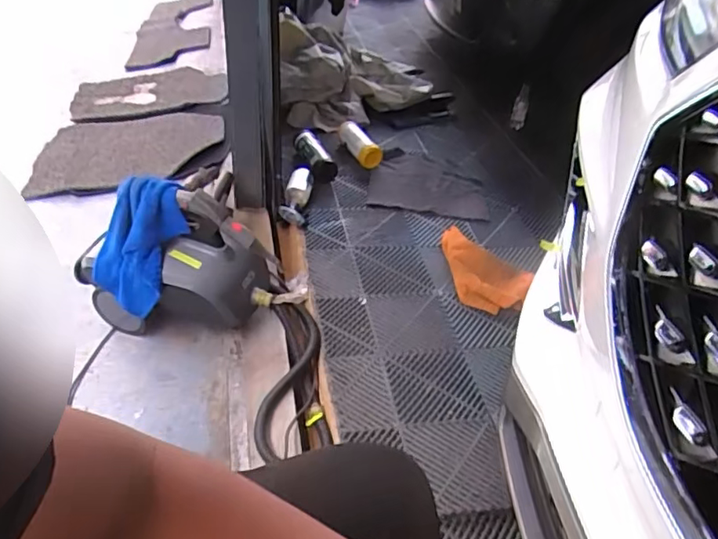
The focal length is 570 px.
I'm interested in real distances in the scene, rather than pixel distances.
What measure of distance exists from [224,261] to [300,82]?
1.08 m

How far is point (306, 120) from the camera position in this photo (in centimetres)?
213.9

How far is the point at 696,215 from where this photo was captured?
42.1cm

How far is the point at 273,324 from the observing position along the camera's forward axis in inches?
52.32

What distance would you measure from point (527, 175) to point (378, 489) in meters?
1.60

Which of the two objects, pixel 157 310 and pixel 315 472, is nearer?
pixel 315 472

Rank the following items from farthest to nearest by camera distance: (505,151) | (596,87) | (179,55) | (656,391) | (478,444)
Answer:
(179,55), (505,151), (478,444), (596,87), (656,391)

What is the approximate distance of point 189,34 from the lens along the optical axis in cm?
263.8

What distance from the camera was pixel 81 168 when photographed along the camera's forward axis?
1.85 meters

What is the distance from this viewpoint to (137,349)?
1332 millimetres

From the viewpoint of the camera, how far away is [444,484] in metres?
1.06

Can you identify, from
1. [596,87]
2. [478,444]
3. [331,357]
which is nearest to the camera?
[596,87]

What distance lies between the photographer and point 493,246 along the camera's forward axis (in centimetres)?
171.4

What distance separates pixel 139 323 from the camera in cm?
135.1

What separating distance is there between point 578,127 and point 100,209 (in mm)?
1464

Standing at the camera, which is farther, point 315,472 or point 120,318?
point 120,318

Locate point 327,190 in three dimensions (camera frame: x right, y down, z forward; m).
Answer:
(-0.101, -0.251, 1.814)

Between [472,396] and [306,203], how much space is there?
779mm

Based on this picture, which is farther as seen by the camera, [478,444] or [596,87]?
[478,444]

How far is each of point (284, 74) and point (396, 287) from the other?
1016 mm

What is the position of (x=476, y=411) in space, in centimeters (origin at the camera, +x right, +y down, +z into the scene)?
(25.2, 30.4, 121.7)

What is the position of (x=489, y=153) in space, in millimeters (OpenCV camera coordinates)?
(473, -419, 2064)

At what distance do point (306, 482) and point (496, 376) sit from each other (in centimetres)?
85.8
